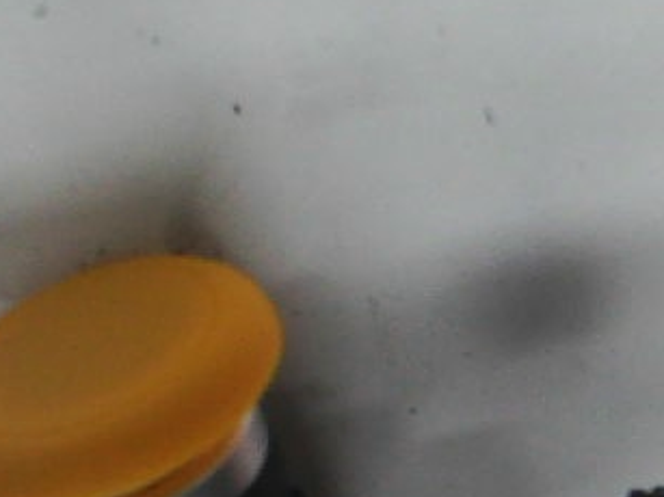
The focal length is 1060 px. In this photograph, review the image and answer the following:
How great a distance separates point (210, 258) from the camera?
12.5 centimetres

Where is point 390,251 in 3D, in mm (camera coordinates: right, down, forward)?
(7, 0, 130)

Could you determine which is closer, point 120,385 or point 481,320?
point 120,385

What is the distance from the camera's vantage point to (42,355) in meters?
0.110

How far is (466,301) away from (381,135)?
0.082 feet

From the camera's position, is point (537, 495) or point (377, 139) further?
point (537, 495)

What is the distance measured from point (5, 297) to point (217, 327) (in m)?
0.030

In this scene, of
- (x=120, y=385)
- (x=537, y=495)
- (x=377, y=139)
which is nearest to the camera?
(x=120, y=385)

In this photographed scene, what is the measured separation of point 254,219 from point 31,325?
0.028 m

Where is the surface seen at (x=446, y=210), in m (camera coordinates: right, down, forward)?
(0.014, -0.004, 0.129)

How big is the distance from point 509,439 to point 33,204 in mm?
70

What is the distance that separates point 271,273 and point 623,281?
4.5 cm

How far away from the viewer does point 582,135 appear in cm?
13.0

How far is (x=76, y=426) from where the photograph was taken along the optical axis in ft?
0.328

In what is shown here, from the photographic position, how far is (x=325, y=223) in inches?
4.99

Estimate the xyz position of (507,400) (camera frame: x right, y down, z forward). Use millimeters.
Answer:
(23, 20, 141)

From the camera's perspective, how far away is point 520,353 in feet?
0.456

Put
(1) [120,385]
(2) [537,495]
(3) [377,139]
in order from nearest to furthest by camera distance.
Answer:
1. (1) [120,385]
2. (3) [377,139]
3. (2) [537,495]

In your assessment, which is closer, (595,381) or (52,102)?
(52,102)

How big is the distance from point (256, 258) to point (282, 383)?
0.018 metres

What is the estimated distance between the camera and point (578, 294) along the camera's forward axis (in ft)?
0.452

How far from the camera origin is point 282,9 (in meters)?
0.117

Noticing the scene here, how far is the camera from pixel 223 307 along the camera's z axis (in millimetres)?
110
